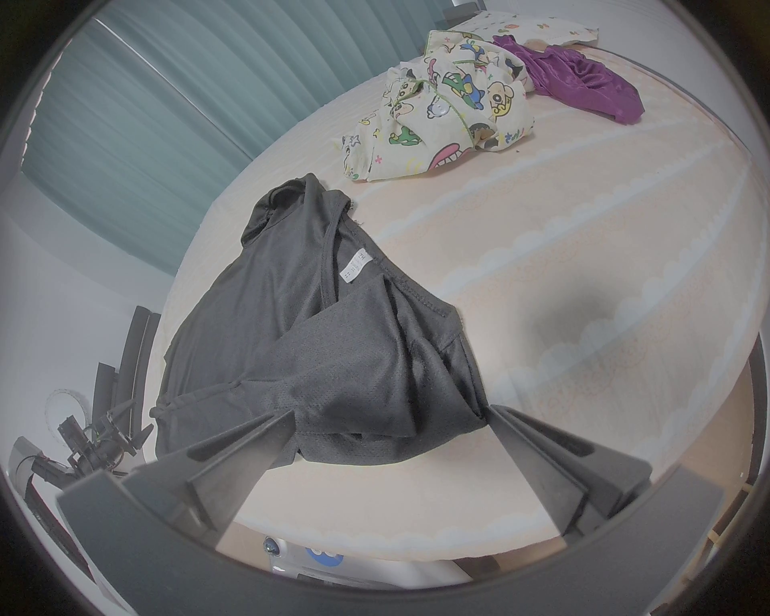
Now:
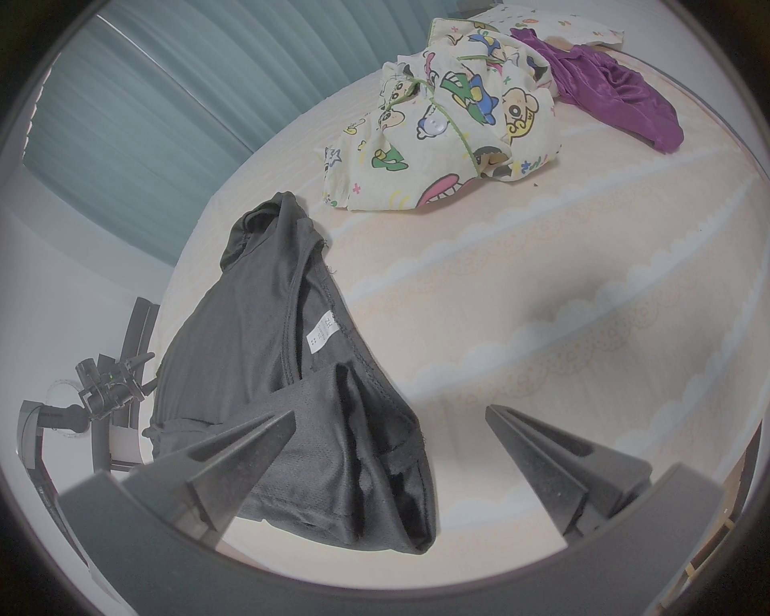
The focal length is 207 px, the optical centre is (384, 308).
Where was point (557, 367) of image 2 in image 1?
[553, 258]
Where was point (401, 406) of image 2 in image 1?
[435, 301]
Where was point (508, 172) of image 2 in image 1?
[495, 143]
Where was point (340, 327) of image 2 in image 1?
[372, 258]
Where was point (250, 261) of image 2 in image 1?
[274, 233]
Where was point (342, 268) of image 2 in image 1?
[369, 220]
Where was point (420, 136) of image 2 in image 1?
[430, 116]
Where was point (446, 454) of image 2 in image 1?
[479, 336]
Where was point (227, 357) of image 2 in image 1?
[256, 311]
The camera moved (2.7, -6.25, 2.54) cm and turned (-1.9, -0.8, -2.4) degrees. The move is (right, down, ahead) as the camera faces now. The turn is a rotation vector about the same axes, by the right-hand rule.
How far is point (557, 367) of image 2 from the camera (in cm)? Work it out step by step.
Same point in image 1: (553, 258)
Lens distortion: too large to triangulate
Depth by eye ≈ 8.5 cm
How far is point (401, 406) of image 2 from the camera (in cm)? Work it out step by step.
Same point in image 1: (435, 301)
Lens distortion: small
Without the rotation = (435, 301) rotated by (1.9, 0.8, 2.4) degrees = (439, 296)
Shift in y = 296 - 406 = -110 px
Pixels from centre = 296 - 308 = -12 px
Depth = (focal length × move down - pixels from centre × move ahead) / shift = (207 × (-6.25) - (-12) × 2.54) / (-110) = (-1293.75 - (-30.48)) / (-110) = -1263.27 / (-110) = 11.5 cm
